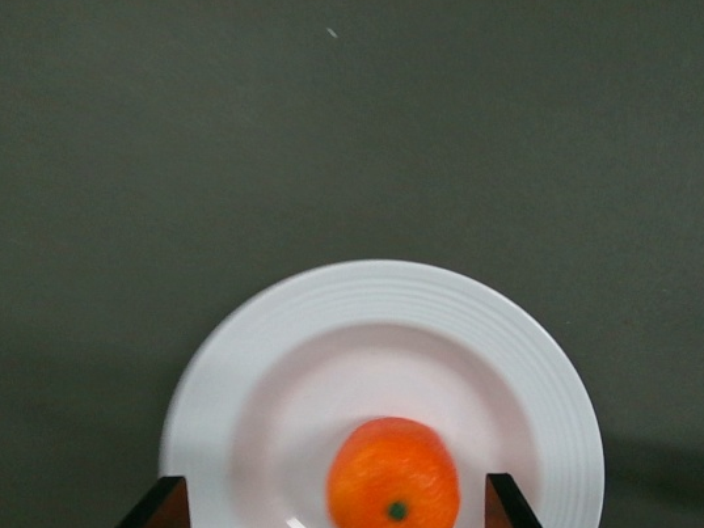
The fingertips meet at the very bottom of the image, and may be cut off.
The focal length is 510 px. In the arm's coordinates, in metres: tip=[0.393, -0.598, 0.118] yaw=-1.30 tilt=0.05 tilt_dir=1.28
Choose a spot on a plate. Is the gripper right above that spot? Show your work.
Plate: pixel (380, 278)
Where the gripper would land: (361, 416)
Error right in the picture ≈ 0.012 m
Error up in the picture ≈ 0.074 m
Picture right, in the arm's axes = (cos(yaw), sin(yaw)) = (cos(-1.30), sin(-1.30)) = (0.267, -0.964)
Picture up, in the arm's axes = (-sin(yaw), cos(yaw)) = (0.964, 0.267)
Move = error right * picture right + error up * picture up = 0.012 * (0.267, -0.964) + 0.074 * (0.964, 0.267) = (0.075, 0.008) m
New position = tip + move = (0.393, -0.598) + (0.075, 0.008) = (0.468, -0.590) m
Distance to move = sqrt(0.075^2 + 0.008^2) = 0.075 m
Lined up (within 0.02 m)? 0.075 >= 0.02, so no
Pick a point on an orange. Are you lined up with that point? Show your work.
Orange: pixel (393, 490)
Where the gripper would land: (361, 416)
Error right in the picture ≈ 0.018 m
Error up in the picture ≈ -0.022 m
Picture right, in the arm's axes = (cos(yaw), sin(yaw)) = (cos(-1.30), sin(-1.30)) = (0.267, -0.964)
Picture up, in the arm's axes = (-sin(yaw), cos(yaw)) = (0.964, 0.267)
Move = error right * picture right + error up * picture up = 0.018 * (0.267, -0.964) + (-0.022) * (0.964, 0.267) = (-0.016, -0.023) m
New position = tip + move = (0.393, -0.598) + (-0.016, -0.023) = (0.377, -0.621) m
Distance to move = sqrt((-0.016)^2 + (-0.023)^2) = 0.028 m
Lined up (within 0.02 m)? 0.028 >= 0.02, so no
